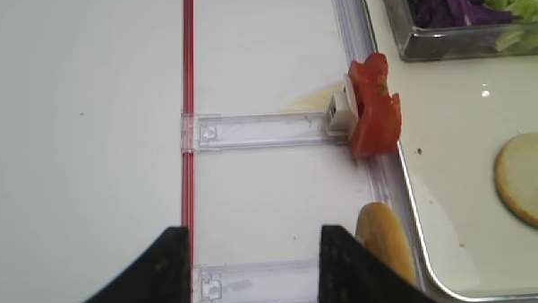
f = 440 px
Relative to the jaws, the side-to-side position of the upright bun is 3.3 inches to the right.
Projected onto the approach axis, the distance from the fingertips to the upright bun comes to 5.2 inches.
